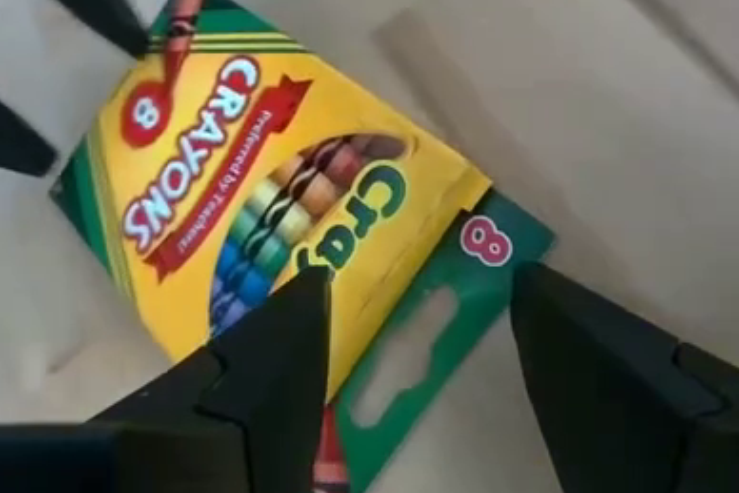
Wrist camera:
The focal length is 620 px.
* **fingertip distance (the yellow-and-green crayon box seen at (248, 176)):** 1.7 inches
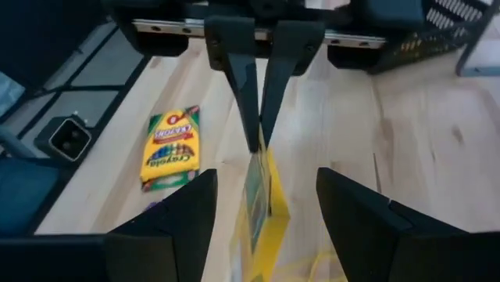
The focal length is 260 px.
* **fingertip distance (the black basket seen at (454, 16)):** 15.3 inches
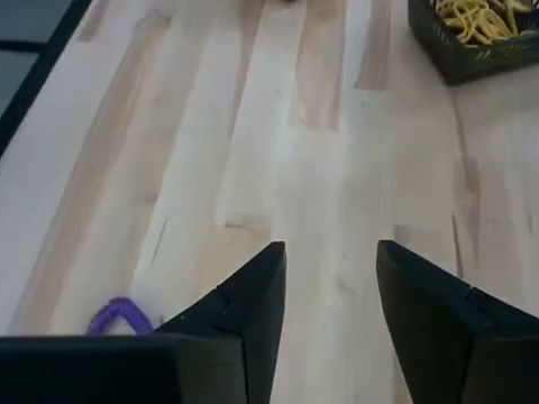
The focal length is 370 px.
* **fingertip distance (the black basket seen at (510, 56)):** 11.3 inches
